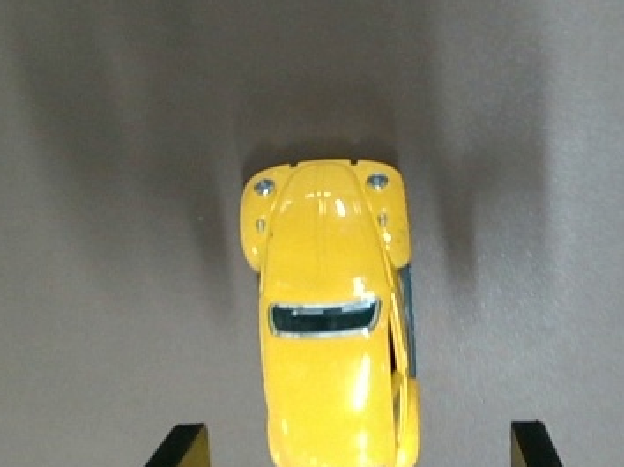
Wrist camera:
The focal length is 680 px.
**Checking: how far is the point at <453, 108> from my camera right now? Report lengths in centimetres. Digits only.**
18

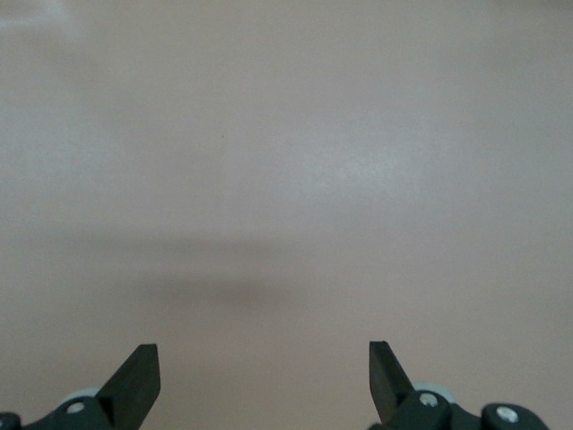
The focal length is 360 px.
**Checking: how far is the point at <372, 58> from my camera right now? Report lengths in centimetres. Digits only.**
59

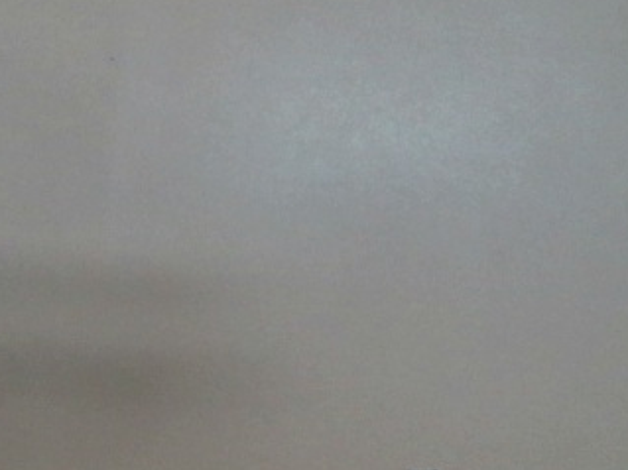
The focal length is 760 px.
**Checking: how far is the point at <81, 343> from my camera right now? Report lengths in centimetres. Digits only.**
61

